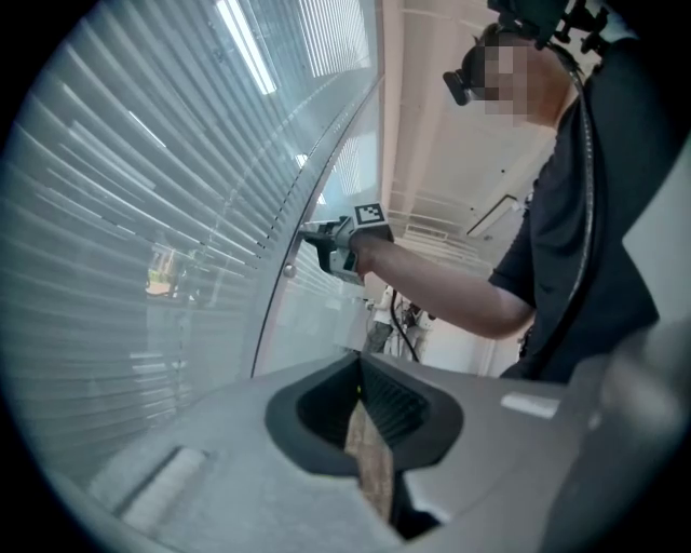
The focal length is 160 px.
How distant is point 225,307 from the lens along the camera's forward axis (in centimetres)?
23.9

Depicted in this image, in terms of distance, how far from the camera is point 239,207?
0.225m

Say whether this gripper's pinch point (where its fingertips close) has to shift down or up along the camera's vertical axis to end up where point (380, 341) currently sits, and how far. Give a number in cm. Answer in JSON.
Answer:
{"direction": "down", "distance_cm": 78.7}

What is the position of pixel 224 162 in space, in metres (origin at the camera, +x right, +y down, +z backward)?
(-0.177, -0.156, -0.170)

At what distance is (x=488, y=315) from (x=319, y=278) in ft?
1.823

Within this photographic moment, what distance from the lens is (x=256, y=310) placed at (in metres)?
0.320

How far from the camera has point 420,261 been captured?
0.262m

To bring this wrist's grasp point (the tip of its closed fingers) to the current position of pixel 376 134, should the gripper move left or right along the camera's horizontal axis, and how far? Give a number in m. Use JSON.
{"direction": "right", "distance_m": 0.178}

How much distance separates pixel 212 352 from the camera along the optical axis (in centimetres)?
21.5

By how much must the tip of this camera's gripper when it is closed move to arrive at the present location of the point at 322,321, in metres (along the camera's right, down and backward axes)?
(-0.147, 0.193, -0.694)

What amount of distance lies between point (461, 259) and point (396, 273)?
4023mm

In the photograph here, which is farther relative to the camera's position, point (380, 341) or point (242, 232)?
point (380, 341)

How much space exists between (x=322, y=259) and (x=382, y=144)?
126.0cm

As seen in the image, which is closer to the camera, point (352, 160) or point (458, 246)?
point (352, 160)

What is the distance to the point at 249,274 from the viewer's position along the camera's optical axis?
0.944ft

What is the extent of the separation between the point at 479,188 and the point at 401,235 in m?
1.922

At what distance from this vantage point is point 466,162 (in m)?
1.849

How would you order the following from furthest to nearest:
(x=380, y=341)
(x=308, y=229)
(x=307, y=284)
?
(x=380, y=341), (x=307, y=284), (x=308, y=229)

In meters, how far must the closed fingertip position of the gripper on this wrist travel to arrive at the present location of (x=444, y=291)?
0.195

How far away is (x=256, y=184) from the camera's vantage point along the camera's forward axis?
243mm

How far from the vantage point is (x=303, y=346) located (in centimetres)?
63.2

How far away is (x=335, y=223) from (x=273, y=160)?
0.176 m

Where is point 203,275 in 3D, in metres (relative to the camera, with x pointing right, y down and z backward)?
(-0.211, 0.004, -0.189)

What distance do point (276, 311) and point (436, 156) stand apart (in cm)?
287.1

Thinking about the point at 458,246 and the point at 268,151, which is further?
the point at 458,246

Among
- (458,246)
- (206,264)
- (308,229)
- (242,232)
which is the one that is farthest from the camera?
(458,246)

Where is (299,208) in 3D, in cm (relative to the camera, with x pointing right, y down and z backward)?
(-12.7, -16.3, -39.0)
